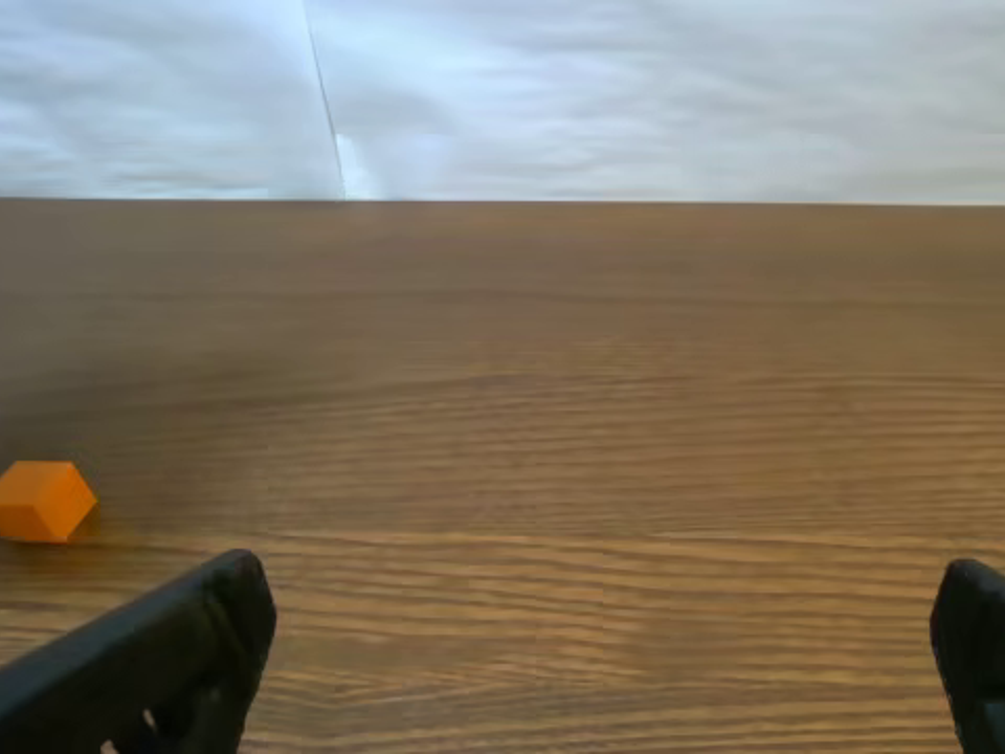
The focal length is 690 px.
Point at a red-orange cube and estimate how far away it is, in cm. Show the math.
Position in the image: (36, 503)
Endpoints: (6, 537), (75, 467)
Size in pixels = sqrt((75 - 6)**2 + (537 - 467)**2) = 98 px
Actual size ~ 4.3 cm
Depth = focal length * actual size / size in pixels = 690 * 4.3 / 98 = 30.3 cm
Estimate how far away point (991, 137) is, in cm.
57.5
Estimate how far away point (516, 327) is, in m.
0.453
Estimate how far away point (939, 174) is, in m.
0.596
